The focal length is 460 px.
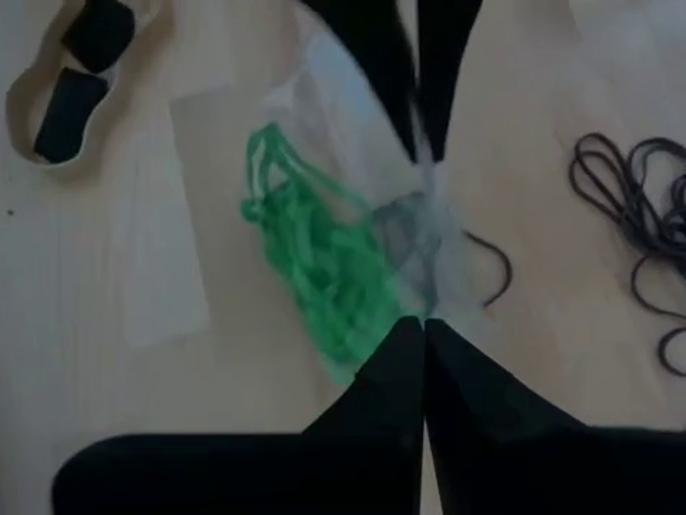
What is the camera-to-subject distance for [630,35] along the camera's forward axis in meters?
0.283

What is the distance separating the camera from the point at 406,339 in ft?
0.294

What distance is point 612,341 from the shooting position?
0.773 feet

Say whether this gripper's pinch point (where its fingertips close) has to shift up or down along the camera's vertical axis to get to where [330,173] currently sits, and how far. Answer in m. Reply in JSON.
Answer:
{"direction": "up", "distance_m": 0.066}

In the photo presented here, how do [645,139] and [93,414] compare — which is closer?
[93,414]

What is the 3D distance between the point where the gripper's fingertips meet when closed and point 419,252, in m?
0.146

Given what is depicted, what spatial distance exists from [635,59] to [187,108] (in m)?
0.275

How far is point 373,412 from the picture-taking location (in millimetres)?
62

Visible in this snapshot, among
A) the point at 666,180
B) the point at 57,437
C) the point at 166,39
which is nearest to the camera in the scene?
the point at 57,437

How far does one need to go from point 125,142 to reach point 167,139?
0.024 m

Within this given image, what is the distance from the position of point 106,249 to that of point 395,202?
0.158 meters

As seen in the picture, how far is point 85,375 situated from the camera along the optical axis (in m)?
0.240

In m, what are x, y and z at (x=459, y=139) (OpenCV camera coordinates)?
(0.068, -0.069, 0.267)

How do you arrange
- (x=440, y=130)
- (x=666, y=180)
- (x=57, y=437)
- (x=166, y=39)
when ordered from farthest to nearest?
1. (x=166, y=39)
2. (x=666, y=180)
3. (x=57, y=437)
4. (x=440, y=130)

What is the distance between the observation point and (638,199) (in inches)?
9.86

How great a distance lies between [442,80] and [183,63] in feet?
0.698

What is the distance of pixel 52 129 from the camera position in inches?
10.11

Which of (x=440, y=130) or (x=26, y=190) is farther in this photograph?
(x=26, y=190)

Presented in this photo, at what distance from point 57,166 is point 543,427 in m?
0.274

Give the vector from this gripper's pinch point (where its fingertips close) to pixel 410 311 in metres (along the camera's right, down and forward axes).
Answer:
(0.018, 0.009, 0.133)

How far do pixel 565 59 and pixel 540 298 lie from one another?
15.3 cm

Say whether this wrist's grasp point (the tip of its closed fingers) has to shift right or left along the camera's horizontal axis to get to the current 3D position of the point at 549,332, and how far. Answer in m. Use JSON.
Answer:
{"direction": "right", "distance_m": 0.091}

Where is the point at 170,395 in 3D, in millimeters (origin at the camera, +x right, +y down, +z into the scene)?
(-85, 69, 236)

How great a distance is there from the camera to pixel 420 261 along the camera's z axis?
0.818 ft

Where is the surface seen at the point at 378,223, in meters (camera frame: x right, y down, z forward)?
(0.020, -0.018, 0.255)

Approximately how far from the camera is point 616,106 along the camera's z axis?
0.886 ft

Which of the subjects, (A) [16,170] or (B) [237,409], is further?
(A) [16,170]
